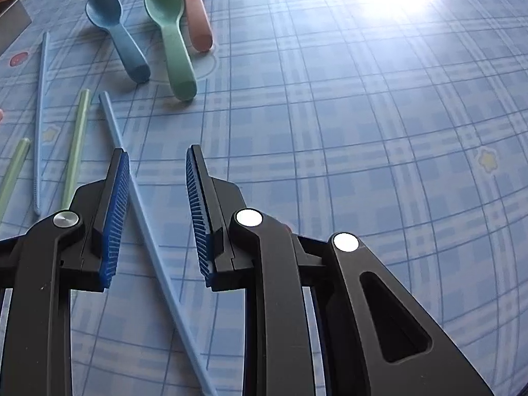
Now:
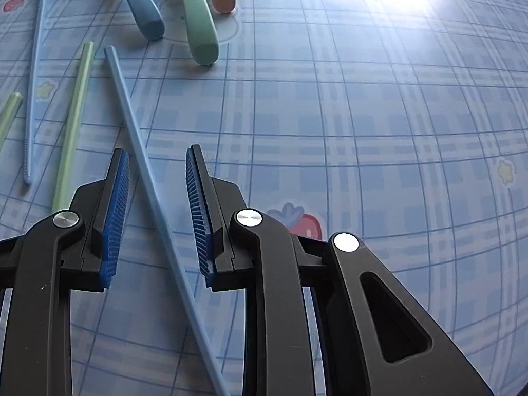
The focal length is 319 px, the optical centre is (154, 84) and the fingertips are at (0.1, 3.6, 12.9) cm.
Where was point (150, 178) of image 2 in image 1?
[139, 203]
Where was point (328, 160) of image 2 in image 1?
[298, 173]
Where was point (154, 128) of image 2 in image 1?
[143, 159]
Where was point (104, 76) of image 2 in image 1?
[99, 119]
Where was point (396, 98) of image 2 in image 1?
[366, 109]
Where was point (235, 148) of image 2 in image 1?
[212, 170]
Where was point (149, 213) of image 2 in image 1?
[138, 231]
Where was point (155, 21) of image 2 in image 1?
[141, 66]
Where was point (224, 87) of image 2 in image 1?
[203, 118]
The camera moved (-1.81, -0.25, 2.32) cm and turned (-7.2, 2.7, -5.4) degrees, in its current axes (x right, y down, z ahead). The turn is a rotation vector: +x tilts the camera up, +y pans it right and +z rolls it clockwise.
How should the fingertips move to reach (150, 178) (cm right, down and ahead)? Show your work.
Same point in image 1: (139, 203)
Lens distortion: small
With the camera's turn undone = (139, 203) rotated by (7.2, -2.7, 5.4) degrees = (116, 157)
Disparity in x = 116 - 150 = -34 px
Pixels from centre = 116 - 154 = -38 px
Depth = (focal length * move right - pixels from centre * move ahead) / disparity = (319 * (-1.81) - (-38) * 2.32) / (-34) = (-577.39 - (-88.16)) / (-34) = -489.23 / (-34) = 14.4 cm
Right of the camera: about -0.2 cm
Down from the camera: about 4.4 cm
Offset = (right, down, depth) - fingertips = (-0.2, 4.4, 14.4) - (0.1, 3.6, 12.9) = (-0.3, 0.8, 1.5) cm
Between the fingers? maybe
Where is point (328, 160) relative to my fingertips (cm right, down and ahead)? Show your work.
Same point in image 1: (298, 173)
Lens distortion: too large to triangulate
Estimated depth: about 12.5 cm
Right of the camera: about 7.8 cm
Down from the camera: about 3.4 cm
Offset = (right, down, depth) - fingertips = (7.8, 3.4, 12.5) - (0.1, 3.6, 12.9) = (7.7, -0.2, -0.4) cm
Between the fingers? no
